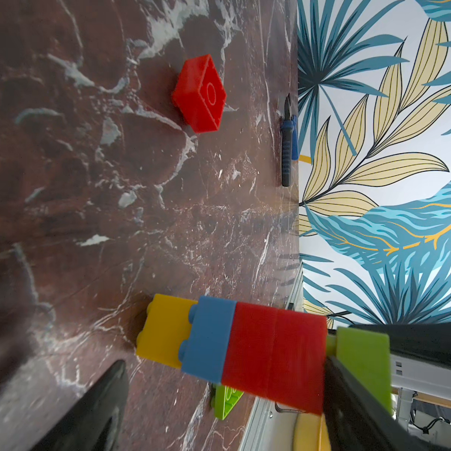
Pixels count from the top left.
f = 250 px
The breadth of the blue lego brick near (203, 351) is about 1.8 centimeters.
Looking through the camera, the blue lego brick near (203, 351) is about 10.9 centimeters away.
